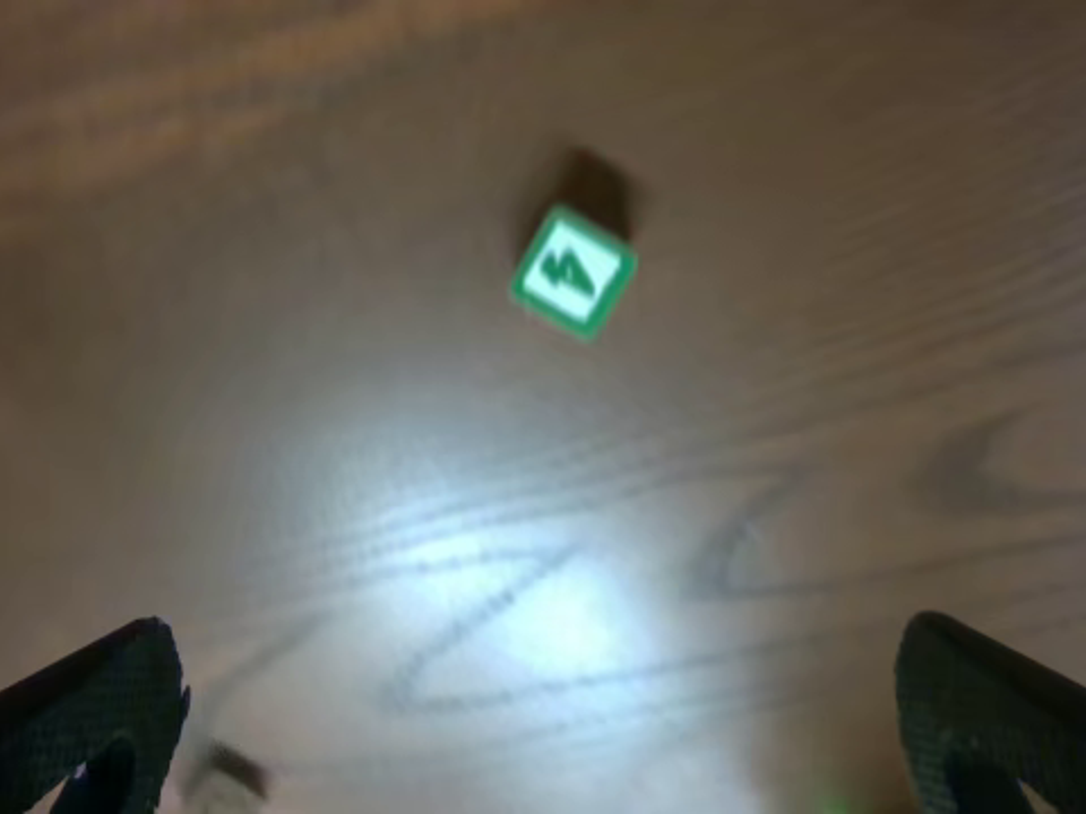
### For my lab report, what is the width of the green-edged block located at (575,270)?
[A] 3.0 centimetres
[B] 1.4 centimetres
A

